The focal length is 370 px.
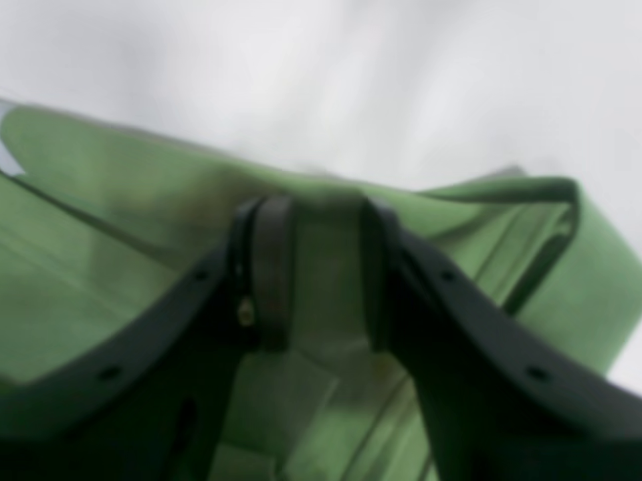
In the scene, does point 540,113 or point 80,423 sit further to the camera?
point 540,113

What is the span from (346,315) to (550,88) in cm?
10.6

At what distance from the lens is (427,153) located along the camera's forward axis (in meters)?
0.131

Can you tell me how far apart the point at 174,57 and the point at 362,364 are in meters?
0.130

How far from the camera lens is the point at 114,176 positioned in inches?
4.75

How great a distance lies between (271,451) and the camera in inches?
4.65

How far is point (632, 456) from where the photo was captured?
40 millimetres

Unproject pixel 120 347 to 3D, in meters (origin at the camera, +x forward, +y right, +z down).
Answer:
(0.062, -0.034, 0.018)

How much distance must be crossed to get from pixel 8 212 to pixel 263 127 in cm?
9.1

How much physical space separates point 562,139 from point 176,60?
14.3 centimetres

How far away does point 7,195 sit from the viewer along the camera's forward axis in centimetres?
12.4

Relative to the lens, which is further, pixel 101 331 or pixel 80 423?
pixel 101 331

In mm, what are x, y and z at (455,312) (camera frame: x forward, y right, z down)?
(66, 25, 13)

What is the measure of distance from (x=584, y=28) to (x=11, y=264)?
8.27 inches

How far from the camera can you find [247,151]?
0.449 feet

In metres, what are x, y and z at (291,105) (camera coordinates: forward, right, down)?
(0.135, -0.011, -0.050)

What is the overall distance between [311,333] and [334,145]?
0.067m

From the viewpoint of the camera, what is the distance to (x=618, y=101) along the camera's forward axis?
12.4 cm

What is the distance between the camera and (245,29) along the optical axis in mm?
135

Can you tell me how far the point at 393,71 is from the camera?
13.1 centimetres

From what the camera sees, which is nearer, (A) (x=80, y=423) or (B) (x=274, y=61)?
(A) (x=80, y=423)
